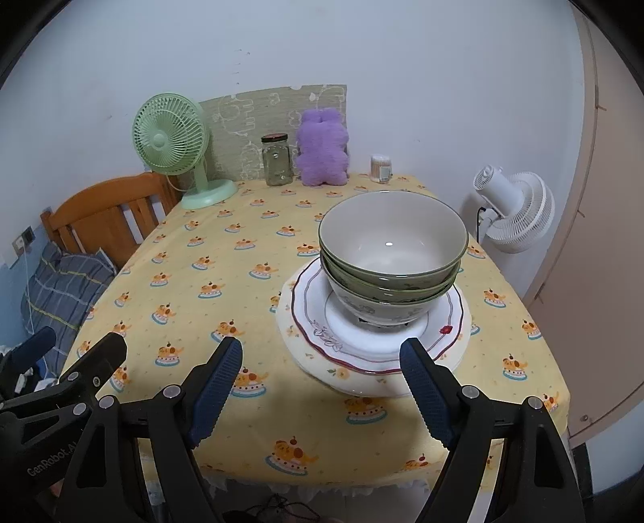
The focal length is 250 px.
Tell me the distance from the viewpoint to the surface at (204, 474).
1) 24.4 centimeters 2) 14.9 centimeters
2
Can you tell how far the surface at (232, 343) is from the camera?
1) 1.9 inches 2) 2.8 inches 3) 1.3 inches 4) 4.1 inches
4
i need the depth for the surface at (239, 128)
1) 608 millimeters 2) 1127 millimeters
1
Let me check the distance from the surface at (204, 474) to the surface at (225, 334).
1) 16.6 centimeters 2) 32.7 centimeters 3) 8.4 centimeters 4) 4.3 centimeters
1
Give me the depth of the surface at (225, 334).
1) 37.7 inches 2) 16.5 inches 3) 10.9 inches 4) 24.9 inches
3
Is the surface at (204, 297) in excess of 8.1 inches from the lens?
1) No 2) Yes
2
